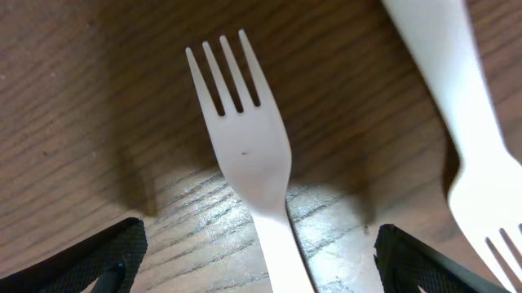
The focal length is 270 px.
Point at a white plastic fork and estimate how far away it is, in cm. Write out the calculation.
Location: (249, 138)
Opposite edges: (225, 177), (290, 156)
Span in pixels = √((290 - 225)² + (177 - 156)²) = 68 px
Actual span ≈ 2.5 cm
Distance = focal length · actual span / span in pixels = 270 · 2.5 / 68 = 9.9 cm
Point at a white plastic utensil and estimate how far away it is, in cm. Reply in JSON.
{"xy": [432, 23], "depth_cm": 7.9}
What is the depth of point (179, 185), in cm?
10.1
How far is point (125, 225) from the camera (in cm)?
8.9
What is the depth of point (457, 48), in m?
0.081
